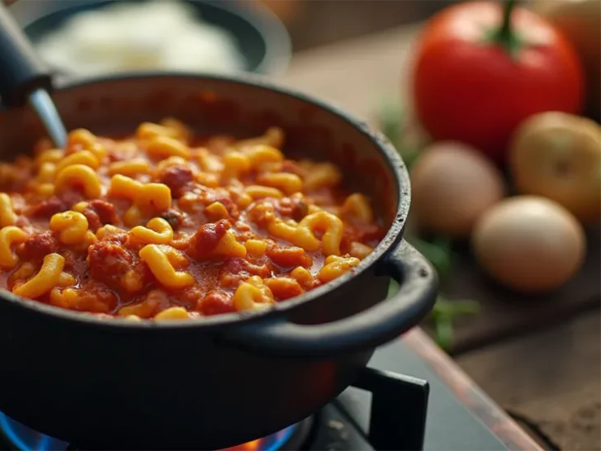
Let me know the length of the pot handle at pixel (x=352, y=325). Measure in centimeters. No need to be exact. 8 centimeters.
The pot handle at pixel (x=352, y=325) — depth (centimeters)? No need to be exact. 55 centimeters.
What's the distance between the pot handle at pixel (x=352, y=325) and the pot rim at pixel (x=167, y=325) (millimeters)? 71 millimeters.
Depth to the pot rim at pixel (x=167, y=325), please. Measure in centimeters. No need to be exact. 55 centimeters.
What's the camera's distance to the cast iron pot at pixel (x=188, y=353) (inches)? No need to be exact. 22 inches.
